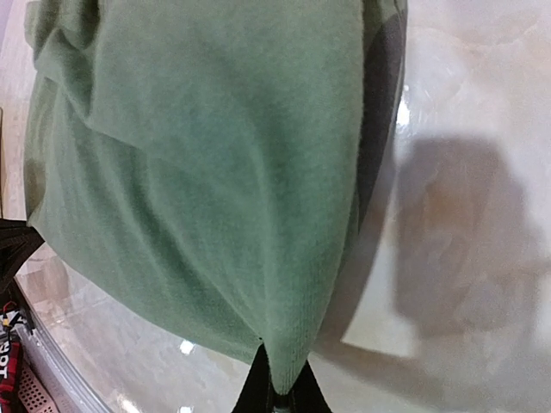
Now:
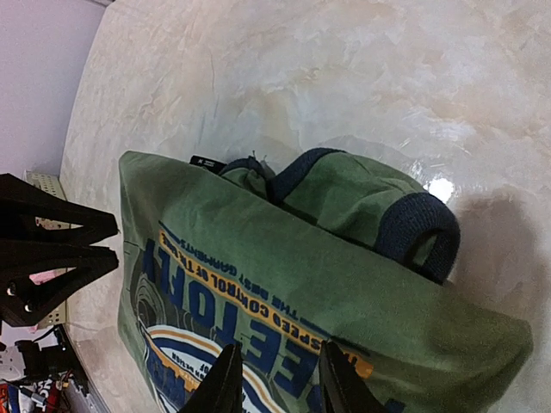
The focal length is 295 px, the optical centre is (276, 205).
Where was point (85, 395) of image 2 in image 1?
[32, 332]
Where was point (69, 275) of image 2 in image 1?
moved
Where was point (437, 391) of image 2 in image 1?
moved
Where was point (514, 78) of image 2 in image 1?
out of view
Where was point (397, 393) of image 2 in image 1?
moved
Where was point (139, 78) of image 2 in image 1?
out of view
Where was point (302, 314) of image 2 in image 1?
moved
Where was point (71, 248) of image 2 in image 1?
moved
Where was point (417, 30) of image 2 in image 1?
out of view
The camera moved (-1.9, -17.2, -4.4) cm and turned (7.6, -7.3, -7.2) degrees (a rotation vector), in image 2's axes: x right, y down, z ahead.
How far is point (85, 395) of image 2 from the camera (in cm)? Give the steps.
Match in image 1: (32, 332)
Lens distortion: too large to triangulate
Depth: about 43.2 cm
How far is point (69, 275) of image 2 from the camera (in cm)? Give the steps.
Match in image 1: it moved, so can't triangulate
Depth: about 13.4 cm
